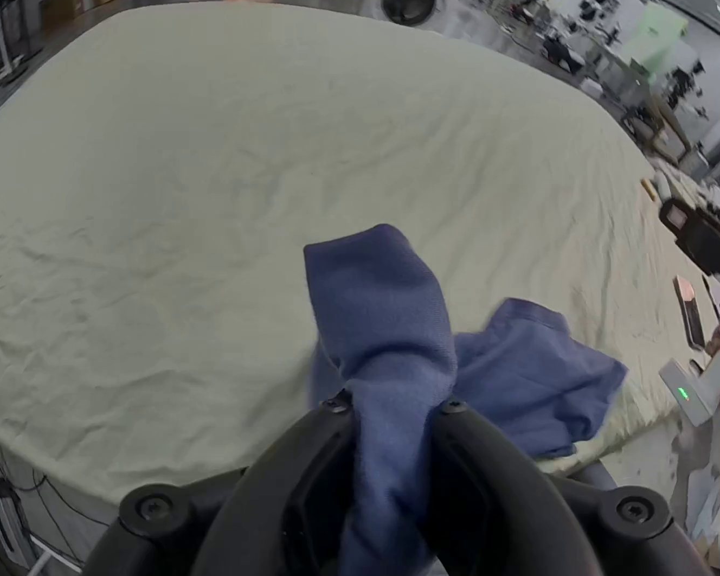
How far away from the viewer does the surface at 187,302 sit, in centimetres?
25
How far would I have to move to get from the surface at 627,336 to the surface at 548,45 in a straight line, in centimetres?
504
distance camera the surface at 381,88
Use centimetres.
47
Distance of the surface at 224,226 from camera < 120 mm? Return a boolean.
false
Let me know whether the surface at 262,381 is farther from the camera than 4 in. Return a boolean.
true
